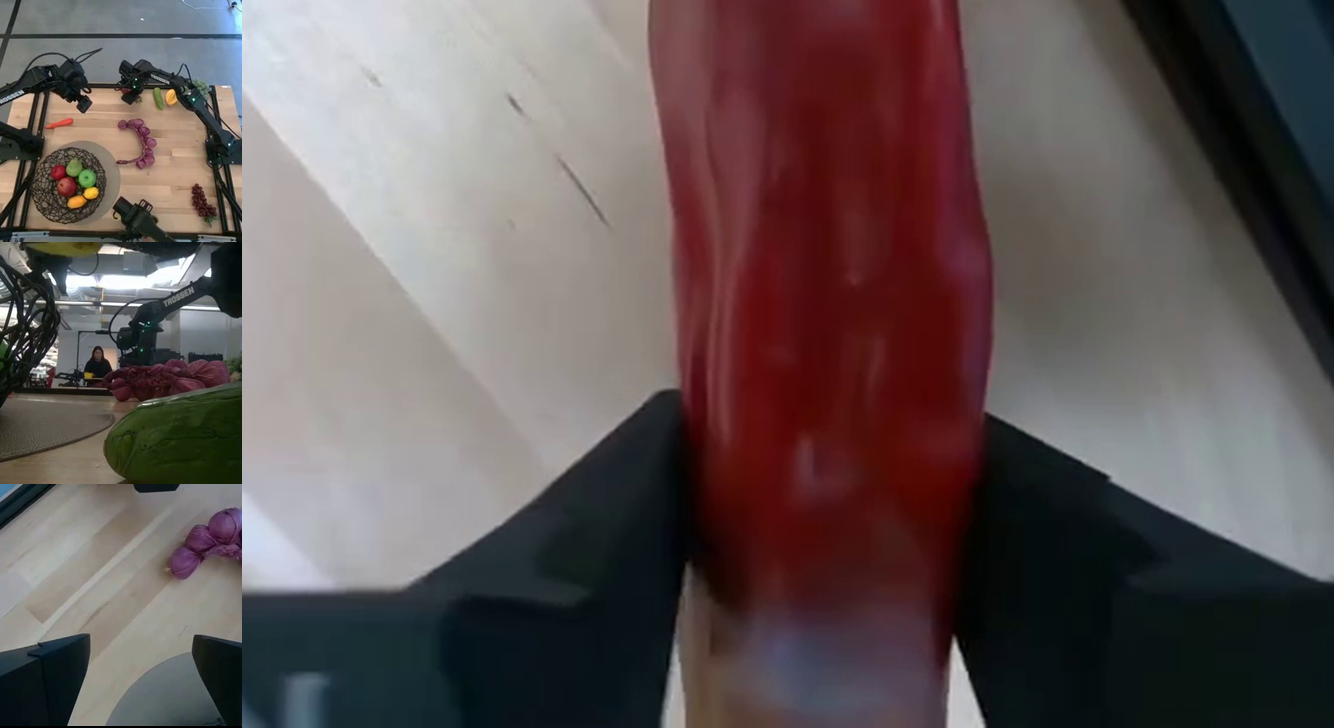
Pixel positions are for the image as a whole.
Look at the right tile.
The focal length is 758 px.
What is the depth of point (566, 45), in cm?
8.7
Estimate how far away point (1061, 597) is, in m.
0.066
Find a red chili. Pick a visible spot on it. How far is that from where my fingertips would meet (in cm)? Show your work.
Where the fingertips would meet: at (798, 431), depth ~ 10.9 cm
Red chili: at (823, 234), depth ~ 7.3 cm
Ahead = object depth - fingertip depth = 7.3 - 10.9 = -3.6 cm
Right of the fingertips ~ -0.1 cm
Down from the fingertips ~ -2.5 cm
Distance = sqrt(ahead**2 + right**2 + down**2) = sqrt((-3.6)**2 + (-0.1)**2 + (-2.5)**2) = 4.4 cm
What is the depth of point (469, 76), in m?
0.089
